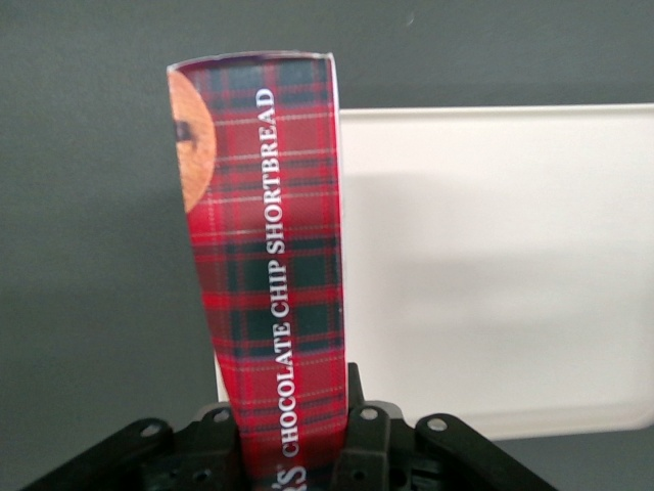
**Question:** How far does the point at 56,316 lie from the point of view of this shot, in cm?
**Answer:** about 30.6 cm

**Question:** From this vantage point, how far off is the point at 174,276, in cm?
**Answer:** about 31.0 cm

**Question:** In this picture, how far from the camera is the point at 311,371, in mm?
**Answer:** about 100 mm

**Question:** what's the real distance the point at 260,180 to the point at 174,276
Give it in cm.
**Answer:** about 24.8 cm

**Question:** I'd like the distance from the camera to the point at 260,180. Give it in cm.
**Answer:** about 9.0 cm

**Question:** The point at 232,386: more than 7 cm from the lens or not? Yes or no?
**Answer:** yes

